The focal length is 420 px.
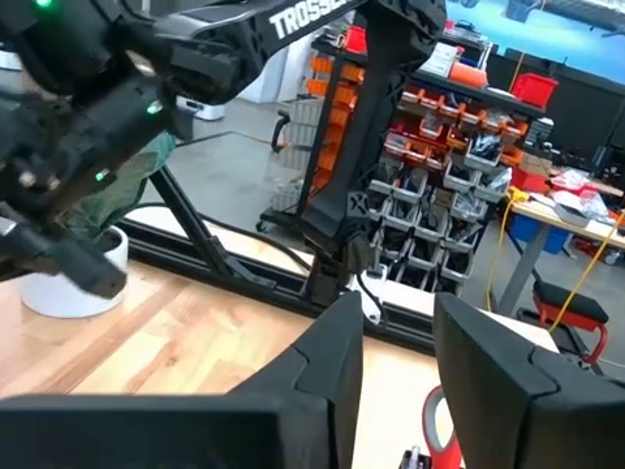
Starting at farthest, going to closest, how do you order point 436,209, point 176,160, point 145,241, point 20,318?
point 176,160, point 436,209, point 145,241, point 20,318

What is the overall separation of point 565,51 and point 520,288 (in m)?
3.179

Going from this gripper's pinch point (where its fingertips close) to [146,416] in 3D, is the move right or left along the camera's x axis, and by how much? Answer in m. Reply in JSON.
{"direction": "left", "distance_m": 0.035}

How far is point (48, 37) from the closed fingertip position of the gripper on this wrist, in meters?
0.268

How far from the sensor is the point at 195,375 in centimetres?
43.1

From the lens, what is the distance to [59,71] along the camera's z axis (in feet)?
0.890

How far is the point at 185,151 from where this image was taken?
12.838 ft

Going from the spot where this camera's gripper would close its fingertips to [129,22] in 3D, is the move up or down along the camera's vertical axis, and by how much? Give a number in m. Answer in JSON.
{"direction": "up", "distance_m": 0.158}

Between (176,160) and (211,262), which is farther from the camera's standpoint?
(176,160)

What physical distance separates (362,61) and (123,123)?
2.110m

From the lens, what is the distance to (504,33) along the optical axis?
13.996ft

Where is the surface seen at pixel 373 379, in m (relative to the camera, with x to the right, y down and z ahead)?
(0.071, 0.169, 0.481)

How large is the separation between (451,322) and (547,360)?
2.3 cm

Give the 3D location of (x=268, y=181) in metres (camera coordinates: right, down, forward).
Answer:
(-0.368, -0.459, 3.709)

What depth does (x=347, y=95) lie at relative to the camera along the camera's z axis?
7.621 feet

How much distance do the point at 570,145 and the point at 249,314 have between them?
4534 millimetres

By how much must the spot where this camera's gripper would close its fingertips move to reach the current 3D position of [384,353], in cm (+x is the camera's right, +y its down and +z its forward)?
(7.2, 13.4, 42.4)

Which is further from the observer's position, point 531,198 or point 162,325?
point 531,198

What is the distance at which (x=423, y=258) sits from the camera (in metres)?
2.168

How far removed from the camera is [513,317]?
7.853 ft

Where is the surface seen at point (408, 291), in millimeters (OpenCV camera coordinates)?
(162, 95, 691)

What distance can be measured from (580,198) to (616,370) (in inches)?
40.29

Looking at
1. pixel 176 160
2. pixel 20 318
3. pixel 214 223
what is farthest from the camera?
pixel 176 160

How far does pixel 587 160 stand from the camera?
3.970m

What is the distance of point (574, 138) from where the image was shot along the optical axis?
400.5 centimetres

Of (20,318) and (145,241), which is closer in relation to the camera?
(20,318)

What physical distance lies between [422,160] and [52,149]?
191.8 cm
